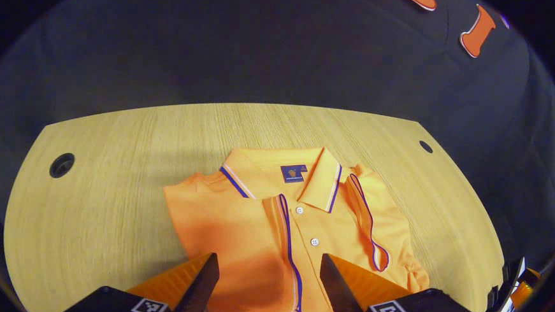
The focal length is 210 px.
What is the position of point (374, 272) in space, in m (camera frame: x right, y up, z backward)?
(0.121, -0.155, -0.188)

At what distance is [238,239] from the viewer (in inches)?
7.61

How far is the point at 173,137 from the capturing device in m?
0.282

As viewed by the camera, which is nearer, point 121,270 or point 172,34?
point 121,270

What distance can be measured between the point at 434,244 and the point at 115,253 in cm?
45.6

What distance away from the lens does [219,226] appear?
199 millimetres

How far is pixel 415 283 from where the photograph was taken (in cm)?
17.3

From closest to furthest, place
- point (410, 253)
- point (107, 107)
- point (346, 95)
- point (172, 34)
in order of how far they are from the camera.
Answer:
1. point (410, 253)
2. point (172, 34)
3. point (107, 107)
4. point (346, 95)

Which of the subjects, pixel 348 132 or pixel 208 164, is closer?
pixel 208 164

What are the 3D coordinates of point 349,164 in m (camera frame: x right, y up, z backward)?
(0.123, -0.015, -0.332)

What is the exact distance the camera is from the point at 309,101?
43.0 centimetres

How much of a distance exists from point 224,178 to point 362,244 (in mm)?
199

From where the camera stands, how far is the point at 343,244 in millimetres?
211

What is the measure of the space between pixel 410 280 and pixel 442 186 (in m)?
0.297

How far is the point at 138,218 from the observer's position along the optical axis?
179 millimetres

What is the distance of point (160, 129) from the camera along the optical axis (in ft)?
0.946

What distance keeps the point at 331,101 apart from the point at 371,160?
0.595ft
